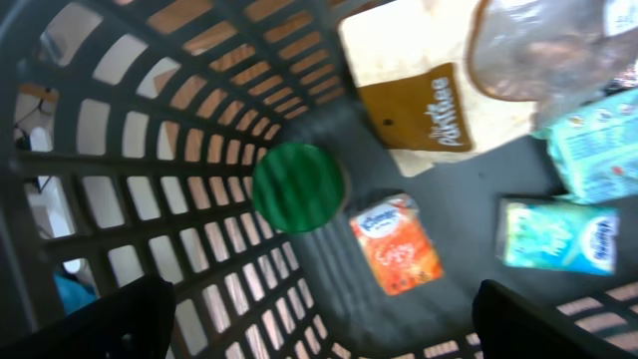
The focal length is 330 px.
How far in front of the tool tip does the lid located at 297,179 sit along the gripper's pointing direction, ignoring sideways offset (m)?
0.133

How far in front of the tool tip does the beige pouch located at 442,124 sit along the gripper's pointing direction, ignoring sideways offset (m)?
0.141

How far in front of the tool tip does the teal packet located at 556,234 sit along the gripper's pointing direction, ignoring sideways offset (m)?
0.127

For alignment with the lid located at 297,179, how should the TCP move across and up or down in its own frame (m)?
left 0.015, down 0.027

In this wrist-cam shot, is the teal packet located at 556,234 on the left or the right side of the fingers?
right

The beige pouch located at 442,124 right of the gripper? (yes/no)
yes

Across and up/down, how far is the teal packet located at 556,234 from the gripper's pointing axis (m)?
right 0.177, down 0.069

